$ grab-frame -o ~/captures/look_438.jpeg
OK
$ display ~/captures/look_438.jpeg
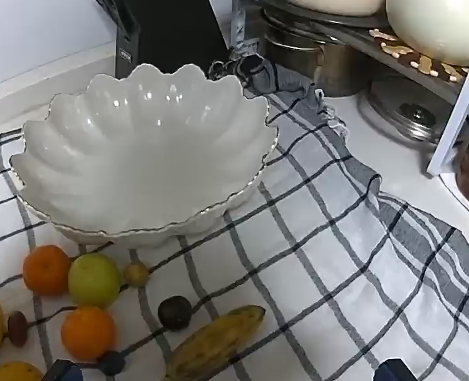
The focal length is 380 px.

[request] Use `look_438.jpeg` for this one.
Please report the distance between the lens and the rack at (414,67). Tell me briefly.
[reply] The camera depth at the rack at (414,67) is 0.413 m.
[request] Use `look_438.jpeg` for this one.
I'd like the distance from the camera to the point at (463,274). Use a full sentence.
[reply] Looking through the camera, the point at (463,274) is about 0.355 m away.
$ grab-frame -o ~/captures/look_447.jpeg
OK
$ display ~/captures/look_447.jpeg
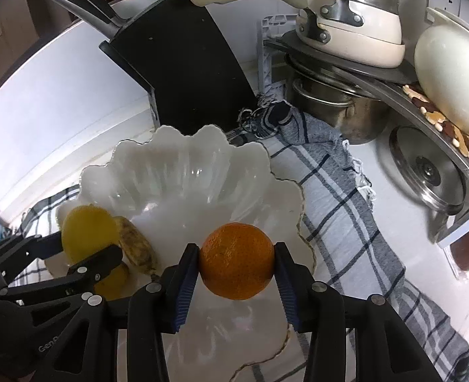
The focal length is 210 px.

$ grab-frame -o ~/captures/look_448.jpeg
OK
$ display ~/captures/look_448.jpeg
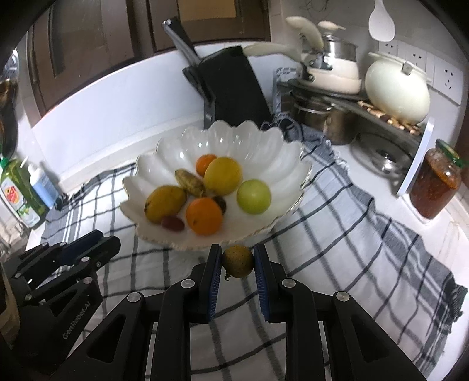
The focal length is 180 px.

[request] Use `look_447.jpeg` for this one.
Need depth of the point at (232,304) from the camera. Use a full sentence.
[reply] Seen from the camera, the point at (232,304) lies at a depth of 0.176 m.
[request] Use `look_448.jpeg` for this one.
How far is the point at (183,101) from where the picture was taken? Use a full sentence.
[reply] Along the camera's viewing axis, the point at (183,101) is 0.410 m out.
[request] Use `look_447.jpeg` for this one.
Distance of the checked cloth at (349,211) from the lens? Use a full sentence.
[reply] The checked cloth at (349,211) is at a depth of 0.214 m.
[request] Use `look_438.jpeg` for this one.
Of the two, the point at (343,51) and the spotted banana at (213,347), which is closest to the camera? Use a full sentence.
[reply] In the depth comparison of the point at (343,51) and the spotted banana at (213,347), the closer one is the spotted banana at (213,347).
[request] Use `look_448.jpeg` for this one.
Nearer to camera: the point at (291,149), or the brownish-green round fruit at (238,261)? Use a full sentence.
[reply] Of the point at (291,149) and the brownish-green round fruit at (238,261), the shallower in depth is the brownish-green round fruit at (238,261).
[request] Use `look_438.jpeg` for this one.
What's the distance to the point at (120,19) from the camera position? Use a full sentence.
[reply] The distance between the lens and the point at (120,19) is 0.466 m.
